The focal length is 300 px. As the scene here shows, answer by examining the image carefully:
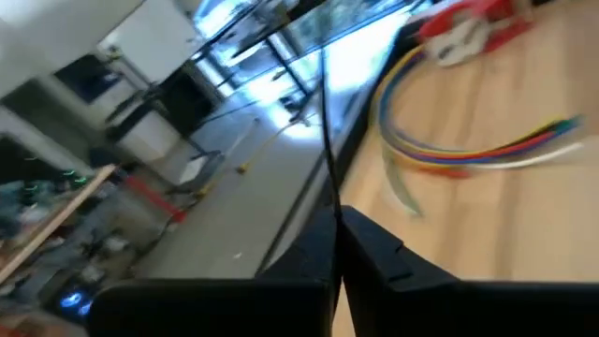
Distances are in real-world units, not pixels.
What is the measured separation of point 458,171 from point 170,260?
100.67 inches

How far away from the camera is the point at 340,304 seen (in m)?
0.29

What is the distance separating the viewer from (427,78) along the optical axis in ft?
1.55

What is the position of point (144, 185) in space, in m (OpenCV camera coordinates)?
(-1.635, 0.149, 3.127)

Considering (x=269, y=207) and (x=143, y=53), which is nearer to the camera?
(x=269, y=207)

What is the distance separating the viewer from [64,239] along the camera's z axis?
2636mm

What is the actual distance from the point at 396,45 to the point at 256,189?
194.1 centimetres

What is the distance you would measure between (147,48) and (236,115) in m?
1.33

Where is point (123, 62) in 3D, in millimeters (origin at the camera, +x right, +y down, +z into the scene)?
(-1706, -1040, 2858)

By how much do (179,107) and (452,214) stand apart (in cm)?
433.4

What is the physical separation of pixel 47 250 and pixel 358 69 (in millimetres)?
3022

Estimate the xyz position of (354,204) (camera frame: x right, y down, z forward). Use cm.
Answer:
(6.4, 4.1, 37.6)

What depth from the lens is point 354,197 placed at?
1.264ft

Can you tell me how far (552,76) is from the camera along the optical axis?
326mm

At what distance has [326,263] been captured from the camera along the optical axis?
0.07 metres

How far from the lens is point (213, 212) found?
101.17 inches

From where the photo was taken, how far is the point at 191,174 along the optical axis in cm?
320.6

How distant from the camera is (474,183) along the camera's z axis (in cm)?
29.5

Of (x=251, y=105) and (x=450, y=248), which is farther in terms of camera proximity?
(x=251, y=105)

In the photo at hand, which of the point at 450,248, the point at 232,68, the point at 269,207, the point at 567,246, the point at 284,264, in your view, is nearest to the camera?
the point at 284,264

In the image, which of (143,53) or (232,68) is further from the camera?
(232,68)

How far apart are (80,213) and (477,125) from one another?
3.30 m

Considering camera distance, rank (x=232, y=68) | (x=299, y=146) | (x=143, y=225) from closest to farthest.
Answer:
(x=299, y=146) → (x=143, y=225) → (x=232, y=68)
